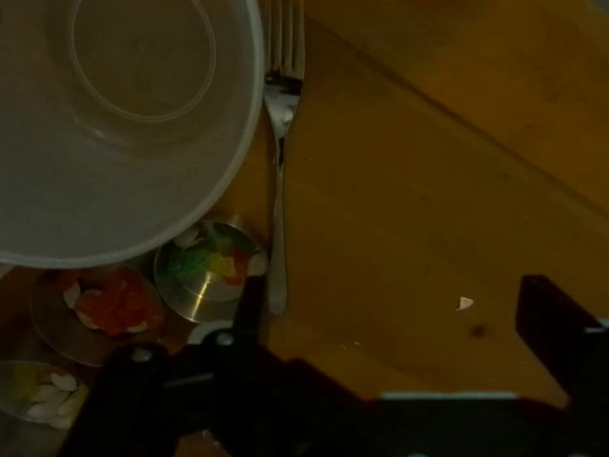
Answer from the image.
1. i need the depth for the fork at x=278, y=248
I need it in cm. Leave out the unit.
28.4
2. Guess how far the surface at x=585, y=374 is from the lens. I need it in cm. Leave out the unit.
9.3
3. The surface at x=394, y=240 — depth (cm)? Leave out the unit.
28.6
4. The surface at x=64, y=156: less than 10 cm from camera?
No.
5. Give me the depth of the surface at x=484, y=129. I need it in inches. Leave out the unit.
10.3
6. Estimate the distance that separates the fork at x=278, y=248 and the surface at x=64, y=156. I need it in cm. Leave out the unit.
12.5
